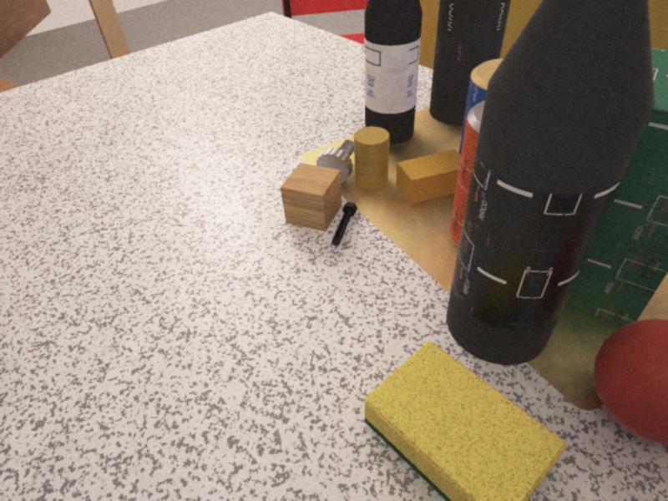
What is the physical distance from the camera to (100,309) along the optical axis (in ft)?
1.273

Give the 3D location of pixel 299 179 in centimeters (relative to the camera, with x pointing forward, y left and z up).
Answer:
(43.5, 3.3, 6.6)

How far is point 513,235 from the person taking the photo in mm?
252

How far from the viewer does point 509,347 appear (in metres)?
0.315

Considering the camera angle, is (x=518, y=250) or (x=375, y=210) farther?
(x=375, y=210)

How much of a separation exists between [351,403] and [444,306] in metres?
0.112

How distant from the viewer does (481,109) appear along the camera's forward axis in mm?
351

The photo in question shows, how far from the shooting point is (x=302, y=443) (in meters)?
0.296

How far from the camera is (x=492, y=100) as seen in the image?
0.228 metres

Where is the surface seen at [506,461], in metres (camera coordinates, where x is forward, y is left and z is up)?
(0.254, -0.095, -0.116)

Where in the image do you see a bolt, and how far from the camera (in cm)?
(338, 159), 47.5 cm

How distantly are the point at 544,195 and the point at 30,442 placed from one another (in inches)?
13.82

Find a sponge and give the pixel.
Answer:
[461, 431]

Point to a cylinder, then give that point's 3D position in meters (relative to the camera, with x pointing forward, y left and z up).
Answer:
(371, 157), at (0.462, -0.038, 0.093)

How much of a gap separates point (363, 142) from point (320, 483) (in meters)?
0.306

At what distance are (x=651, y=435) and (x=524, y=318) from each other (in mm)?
90

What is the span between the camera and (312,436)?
0.299 m

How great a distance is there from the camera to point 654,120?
25.4 cm

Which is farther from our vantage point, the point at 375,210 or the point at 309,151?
the point at 309,151

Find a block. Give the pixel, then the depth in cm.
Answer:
[428,176], 45.1 cm

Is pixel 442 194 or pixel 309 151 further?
pixel 309 151
